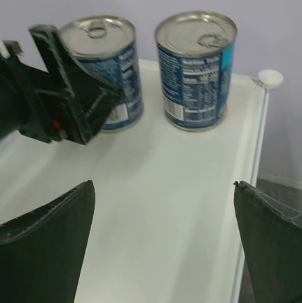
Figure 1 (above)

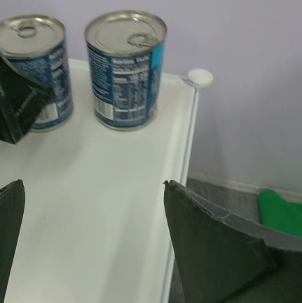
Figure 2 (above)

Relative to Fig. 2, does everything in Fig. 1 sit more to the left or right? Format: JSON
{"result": "right"}
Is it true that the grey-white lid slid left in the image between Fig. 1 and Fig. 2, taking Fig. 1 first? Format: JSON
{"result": "yes"}
